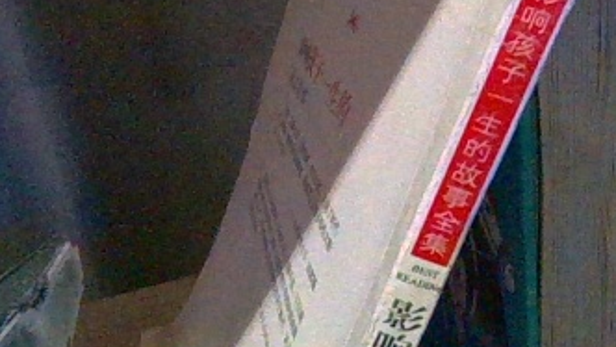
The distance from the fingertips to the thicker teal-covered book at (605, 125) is 8.2 centimeters.
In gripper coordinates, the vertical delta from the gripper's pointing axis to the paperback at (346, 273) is 1.9 centimeters down.
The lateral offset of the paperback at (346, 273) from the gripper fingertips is 0.2 centimeters left.
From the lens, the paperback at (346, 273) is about 12.9 centimeters away.
